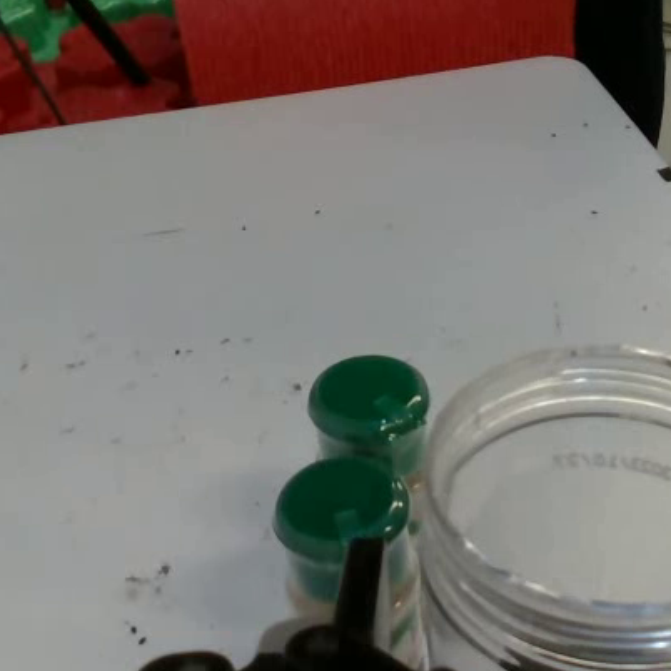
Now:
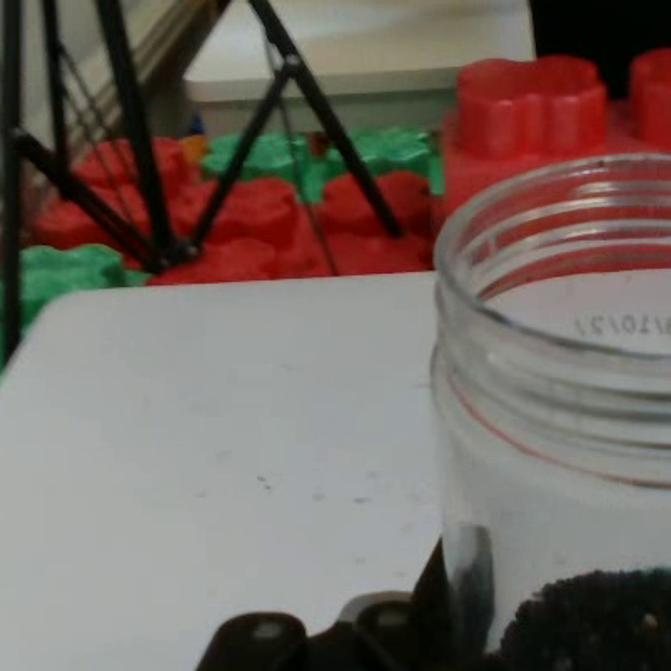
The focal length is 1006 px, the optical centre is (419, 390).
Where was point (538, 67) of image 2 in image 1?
out of view
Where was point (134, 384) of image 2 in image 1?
out of view
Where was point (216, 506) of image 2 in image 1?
out of view
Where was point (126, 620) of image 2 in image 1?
out of view
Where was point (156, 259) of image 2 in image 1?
out of view
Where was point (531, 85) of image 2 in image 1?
out of view
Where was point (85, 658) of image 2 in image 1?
out of view
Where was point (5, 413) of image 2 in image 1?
out of view
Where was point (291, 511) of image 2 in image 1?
out of view
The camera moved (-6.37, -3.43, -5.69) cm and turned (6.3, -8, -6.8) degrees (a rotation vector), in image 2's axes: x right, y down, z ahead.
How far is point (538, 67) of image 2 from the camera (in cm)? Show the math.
Same point in image 1: out of view, so can't triangulate
Estimated depth ≈ 86.9 cm
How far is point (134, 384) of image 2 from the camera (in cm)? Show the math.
Same point in image 1: out of view, so can't triangulate
Estimated depth ≈ 68.8 cm
